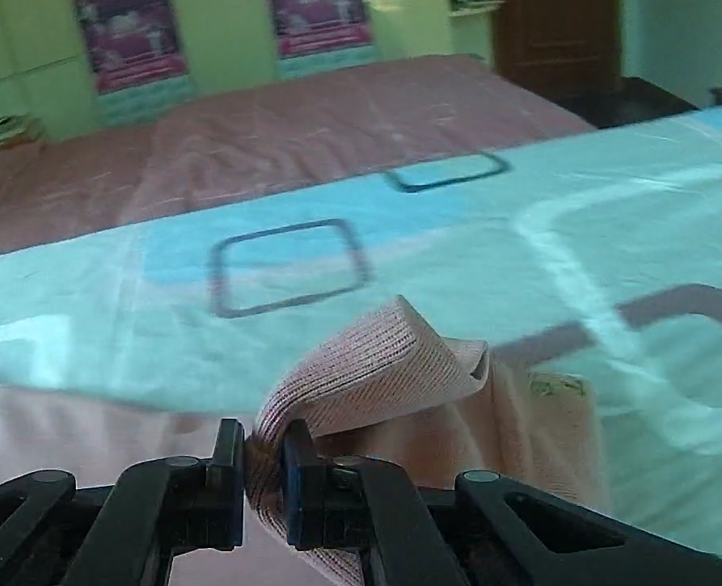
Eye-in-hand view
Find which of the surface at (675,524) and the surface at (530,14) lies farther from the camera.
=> The surface at (530,14)
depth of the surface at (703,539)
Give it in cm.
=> 21.0 centimetres
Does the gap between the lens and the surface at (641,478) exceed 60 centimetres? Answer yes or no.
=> No
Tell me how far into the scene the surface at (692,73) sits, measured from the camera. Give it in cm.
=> 256.9 centimetres
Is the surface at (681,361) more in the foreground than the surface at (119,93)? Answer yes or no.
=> Yes
